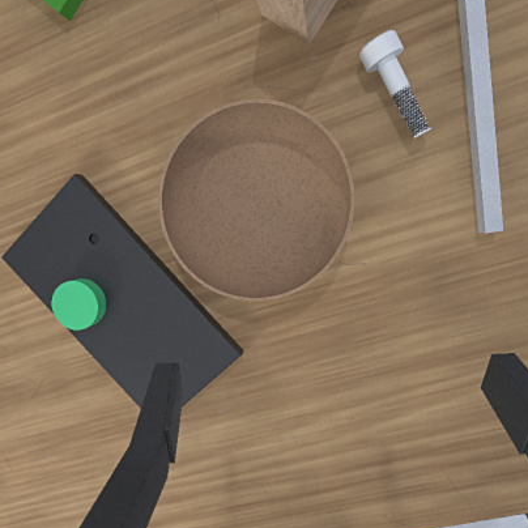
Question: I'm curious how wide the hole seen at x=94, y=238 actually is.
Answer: About 0.6 cm.

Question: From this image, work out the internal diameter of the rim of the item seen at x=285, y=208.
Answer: About 9.5 cm.

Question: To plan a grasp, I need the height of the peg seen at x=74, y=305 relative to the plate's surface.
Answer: About 1.1 cm.

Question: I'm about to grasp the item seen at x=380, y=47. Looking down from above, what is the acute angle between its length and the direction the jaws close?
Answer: About 62°.

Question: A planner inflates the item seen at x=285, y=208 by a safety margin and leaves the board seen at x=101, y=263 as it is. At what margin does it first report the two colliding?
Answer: About 1.8 cm.

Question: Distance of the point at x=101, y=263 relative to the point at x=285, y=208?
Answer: About 11.1 cm.

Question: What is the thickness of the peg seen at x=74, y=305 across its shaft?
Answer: About 2.9 cm.

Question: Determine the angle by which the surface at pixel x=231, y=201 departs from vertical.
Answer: About 90°.

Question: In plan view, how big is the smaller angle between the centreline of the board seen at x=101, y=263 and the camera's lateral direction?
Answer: About 47°.

